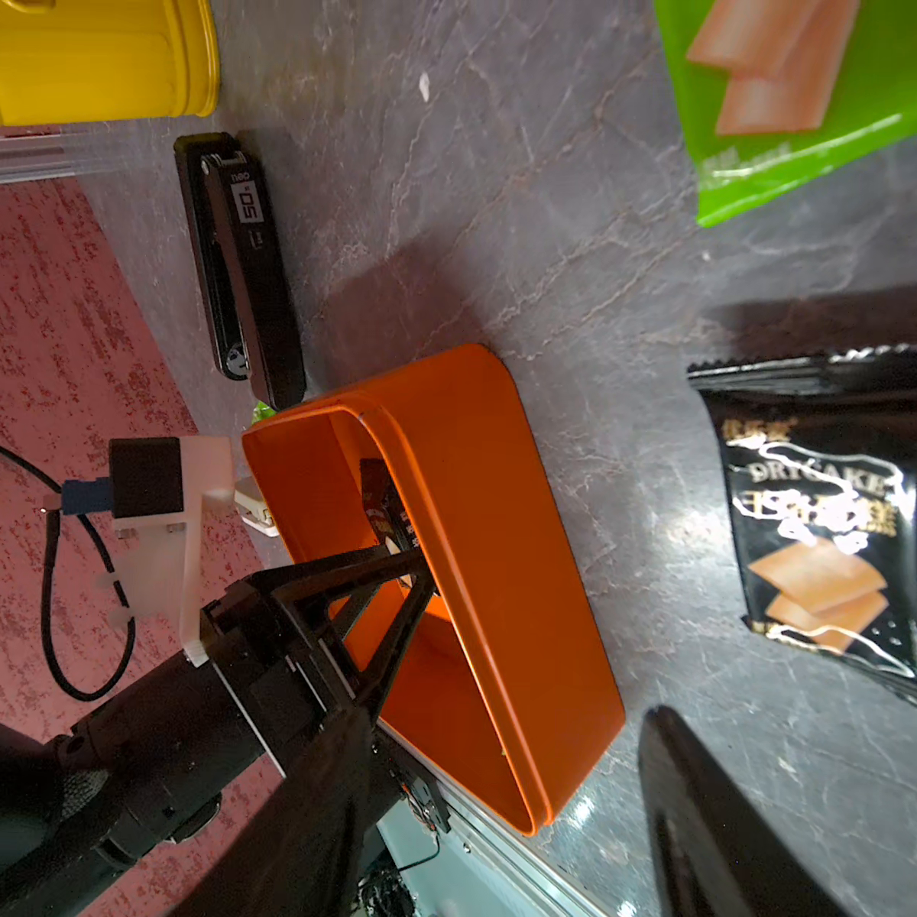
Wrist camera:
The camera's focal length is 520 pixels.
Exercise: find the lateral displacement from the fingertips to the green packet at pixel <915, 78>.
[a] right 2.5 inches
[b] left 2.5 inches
[a] right 2.5 inches
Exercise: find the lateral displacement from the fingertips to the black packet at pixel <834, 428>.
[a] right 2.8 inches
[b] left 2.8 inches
[a] right 2.8 inches
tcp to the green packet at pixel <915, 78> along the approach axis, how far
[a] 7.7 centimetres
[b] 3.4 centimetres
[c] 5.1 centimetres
[b] 3.4 centimetres
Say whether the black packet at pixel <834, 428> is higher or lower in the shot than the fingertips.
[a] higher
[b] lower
[a] higher
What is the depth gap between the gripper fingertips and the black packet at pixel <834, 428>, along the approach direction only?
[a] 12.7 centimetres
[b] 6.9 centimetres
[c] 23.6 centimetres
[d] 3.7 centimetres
[d] 3.7 centimetres
